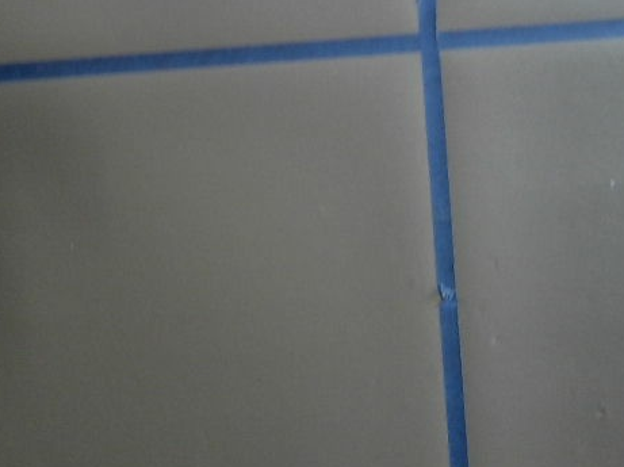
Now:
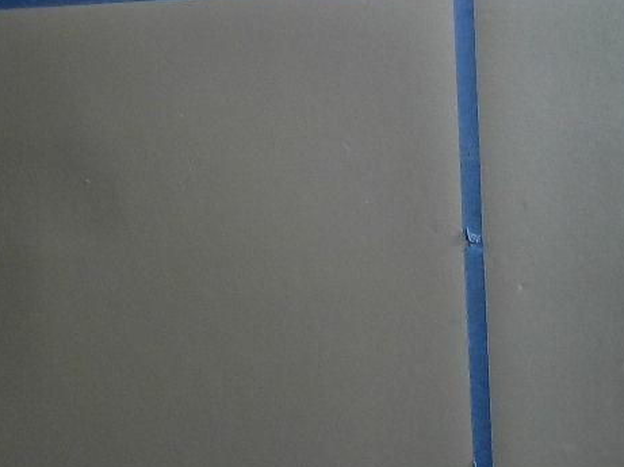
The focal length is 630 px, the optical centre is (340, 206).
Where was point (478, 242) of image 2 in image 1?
[452, 298]
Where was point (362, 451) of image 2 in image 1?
out of view
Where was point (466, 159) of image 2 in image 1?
[438, 218]
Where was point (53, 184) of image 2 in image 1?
[44, 251]
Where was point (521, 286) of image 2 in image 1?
[495, 339]
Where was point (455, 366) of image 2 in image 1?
[433, 417]
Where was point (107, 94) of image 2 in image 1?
[94, 164]
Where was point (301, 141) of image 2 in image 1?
[280, 205]
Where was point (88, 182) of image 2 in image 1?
[77, 248]
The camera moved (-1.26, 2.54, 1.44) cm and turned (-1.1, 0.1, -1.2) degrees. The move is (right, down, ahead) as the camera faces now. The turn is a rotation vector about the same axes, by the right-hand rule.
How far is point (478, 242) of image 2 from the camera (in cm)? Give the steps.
Same point in image 1: (452, 298)
Lens distortion: small
With the camera's turn undone = (452, 298) rotated by (1.1, -0.1, 1.2) degrees = (449, 288)
Parallax in y = 288 - 242 = 46 px
Pixels from centre = 288 - 206 = 82 px
Depth = (focal length * move down - pixels from centre * move ahead) / parallax = (630 * 2.54 - 82 * 1.44) / 46 = (1600.2 - 118.08) / 46 = 1482.12 / 46 = 32.2 cm
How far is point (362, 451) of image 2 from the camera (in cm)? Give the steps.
Same point in image 1: out of view, so can't triangulate
Depth ~ 32.9 cm
